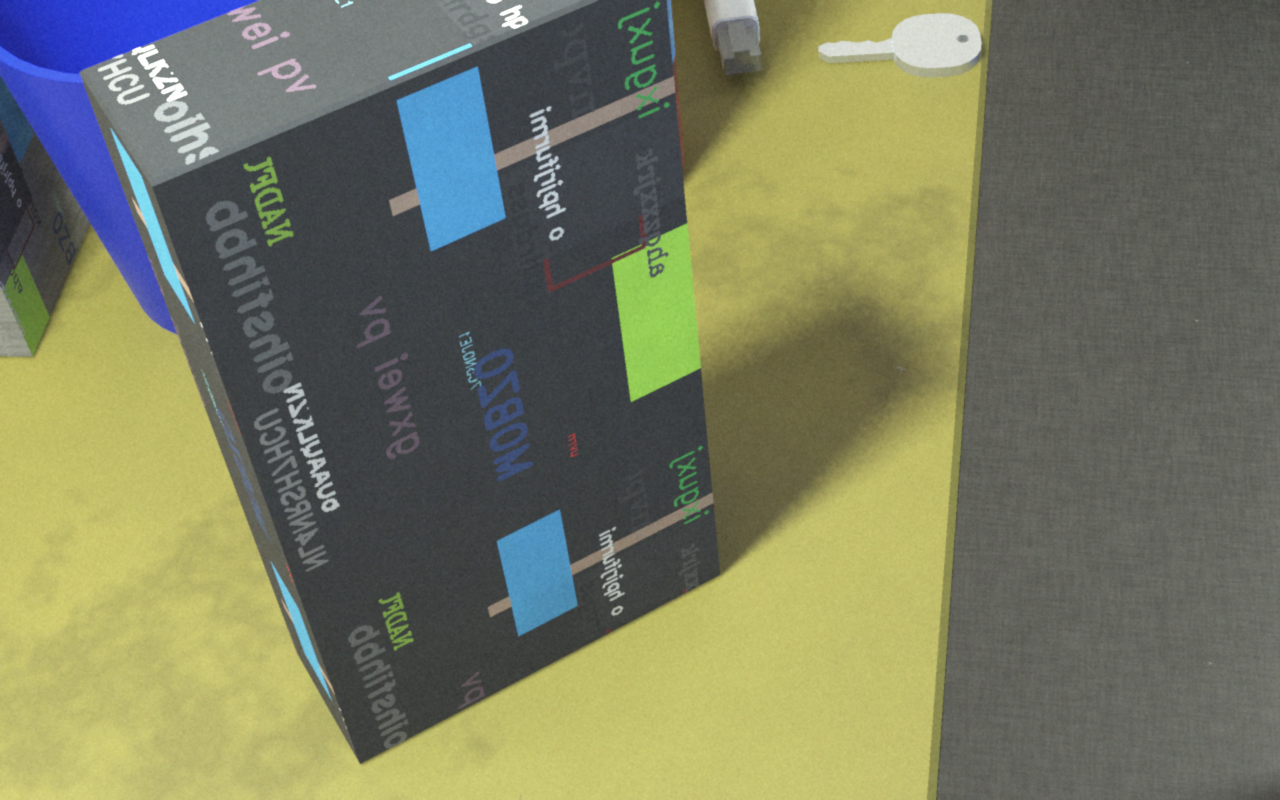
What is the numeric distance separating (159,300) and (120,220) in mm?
35

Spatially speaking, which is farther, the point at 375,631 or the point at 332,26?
the point at 375,631

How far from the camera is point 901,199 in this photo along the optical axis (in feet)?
1.843

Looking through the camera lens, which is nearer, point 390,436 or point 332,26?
point 332,26

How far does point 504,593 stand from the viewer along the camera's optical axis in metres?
0.435

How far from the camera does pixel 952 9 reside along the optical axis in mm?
620

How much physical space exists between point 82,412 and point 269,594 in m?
0.090

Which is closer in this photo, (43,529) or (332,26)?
(332,26)

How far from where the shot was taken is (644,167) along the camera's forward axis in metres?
0.373

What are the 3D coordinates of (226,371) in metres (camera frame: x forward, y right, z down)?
(0.351, -0.075, -0.005)

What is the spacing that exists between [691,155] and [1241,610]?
0.888 metres

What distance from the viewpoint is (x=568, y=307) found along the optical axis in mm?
387

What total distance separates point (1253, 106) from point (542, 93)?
1.475 metres

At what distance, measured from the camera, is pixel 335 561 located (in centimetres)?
39.9

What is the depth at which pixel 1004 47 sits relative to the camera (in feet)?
5.859

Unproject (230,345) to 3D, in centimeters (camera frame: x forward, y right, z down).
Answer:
(34.8, -7.3, -1.0)

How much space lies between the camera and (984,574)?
54.51 inches
